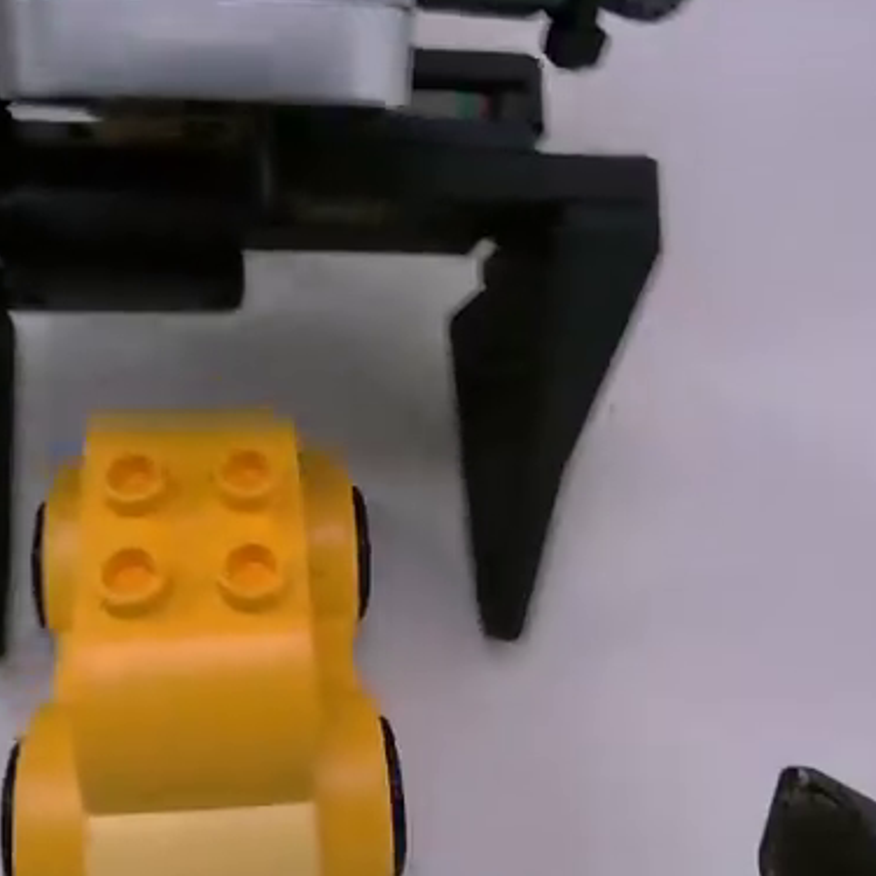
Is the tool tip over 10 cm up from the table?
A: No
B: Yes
A
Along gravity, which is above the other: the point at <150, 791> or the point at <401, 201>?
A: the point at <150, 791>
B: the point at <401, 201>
B
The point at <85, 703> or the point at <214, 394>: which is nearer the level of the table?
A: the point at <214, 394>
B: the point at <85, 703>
A
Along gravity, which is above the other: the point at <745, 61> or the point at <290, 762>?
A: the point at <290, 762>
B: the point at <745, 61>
A
